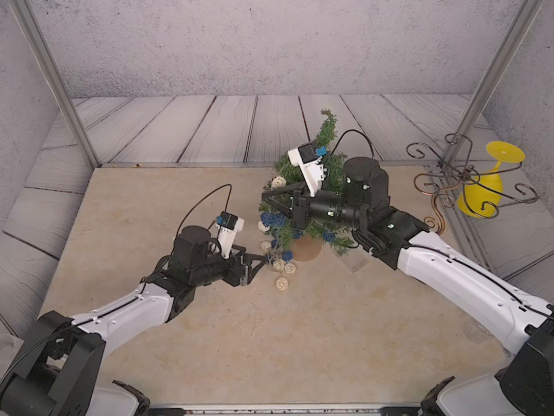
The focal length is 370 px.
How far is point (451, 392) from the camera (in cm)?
62.3
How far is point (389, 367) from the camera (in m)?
0.827
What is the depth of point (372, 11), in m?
0.905
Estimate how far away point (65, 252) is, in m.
1.034
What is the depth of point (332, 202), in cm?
63.6
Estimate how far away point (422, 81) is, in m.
1.054
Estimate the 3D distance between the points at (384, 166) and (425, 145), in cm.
43.9
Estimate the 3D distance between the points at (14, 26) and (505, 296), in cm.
110.5
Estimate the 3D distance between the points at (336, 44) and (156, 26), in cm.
46.3
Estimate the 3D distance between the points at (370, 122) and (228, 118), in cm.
44.4
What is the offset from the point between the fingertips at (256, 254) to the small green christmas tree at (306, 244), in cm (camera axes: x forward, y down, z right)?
12.2, -0.6, 13.4
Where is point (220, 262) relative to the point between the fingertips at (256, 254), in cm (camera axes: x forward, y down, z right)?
-9.3, 0.0, -7.6
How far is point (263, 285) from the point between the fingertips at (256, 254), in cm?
14.2
